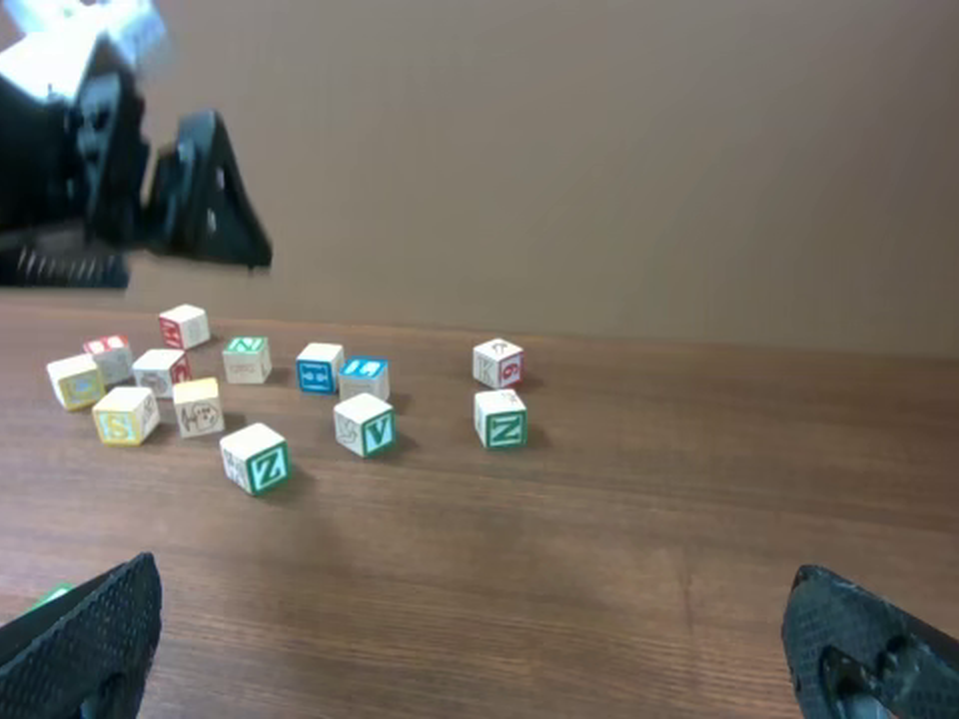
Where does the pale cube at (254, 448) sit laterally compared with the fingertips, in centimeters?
13.8 cm to the left
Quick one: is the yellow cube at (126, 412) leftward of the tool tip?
Yes
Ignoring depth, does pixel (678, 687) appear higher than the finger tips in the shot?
No
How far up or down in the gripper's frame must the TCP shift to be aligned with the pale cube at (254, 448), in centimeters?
14.8 cm down
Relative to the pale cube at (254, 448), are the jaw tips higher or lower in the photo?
Lower
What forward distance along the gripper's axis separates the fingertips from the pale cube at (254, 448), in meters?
0.272 m
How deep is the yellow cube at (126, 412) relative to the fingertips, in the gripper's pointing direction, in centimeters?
32.0 cm
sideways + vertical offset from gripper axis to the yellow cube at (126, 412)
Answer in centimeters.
24.4 cm to the left, then 15.0 cm down
